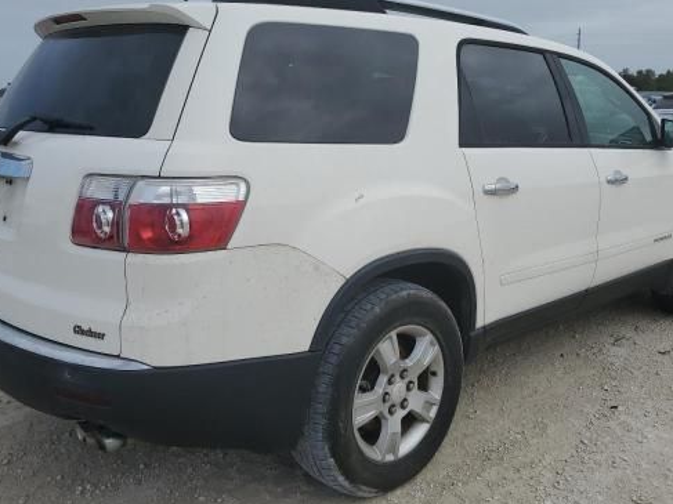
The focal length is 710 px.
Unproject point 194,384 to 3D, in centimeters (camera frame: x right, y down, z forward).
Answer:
(-43, 40, 217)

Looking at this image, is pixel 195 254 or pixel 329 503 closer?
pixel 195 254

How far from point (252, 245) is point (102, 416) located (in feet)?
2.30

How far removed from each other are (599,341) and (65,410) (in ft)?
10.5

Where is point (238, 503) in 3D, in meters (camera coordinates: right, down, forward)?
(-0.37, 0.96, 2.78)

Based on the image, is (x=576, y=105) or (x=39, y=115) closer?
(x=39, y=115)

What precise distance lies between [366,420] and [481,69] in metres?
1.59

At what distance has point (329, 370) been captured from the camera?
2406 millimetres

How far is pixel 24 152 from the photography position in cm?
249

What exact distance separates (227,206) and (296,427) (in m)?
0.79

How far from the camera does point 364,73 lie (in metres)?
2.62

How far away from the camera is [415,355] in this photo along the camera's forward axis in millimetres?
2744

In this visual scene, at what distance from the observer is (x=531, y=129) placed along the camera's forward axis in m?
3.30

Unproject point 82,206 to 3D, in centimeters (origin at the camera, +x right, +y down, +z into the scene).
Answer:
(-78, -14, 221)

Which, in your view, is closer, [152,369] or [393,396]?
[152,369]

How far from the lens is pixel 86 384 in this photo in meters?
2.18

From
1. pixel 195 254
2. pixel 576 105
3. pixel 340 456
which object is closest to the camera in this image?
pixel 195 254

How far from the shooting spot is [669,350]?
4.16m

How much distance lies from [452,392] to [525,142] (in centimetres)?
119

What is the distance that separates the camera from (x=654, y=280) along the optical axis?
4277 millimetres

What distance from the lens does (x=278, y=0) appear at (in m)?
2.60

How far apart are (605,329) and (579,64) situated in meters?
1.75

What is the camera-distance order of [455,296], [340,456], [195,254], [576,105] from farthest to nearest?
[576,105], [455,296], [340,456], [195,254]
